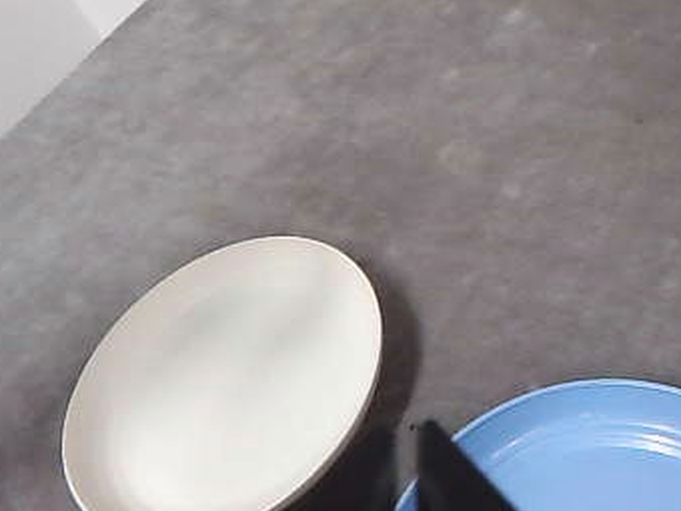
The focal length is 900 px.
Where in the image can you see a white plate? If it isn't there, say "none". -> 229,385
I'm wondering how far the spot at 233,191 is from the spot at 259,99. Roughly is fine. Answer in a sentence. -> The direct distance between the spot at 259,99 and the spot at 233,191 works out to 0.10 m.
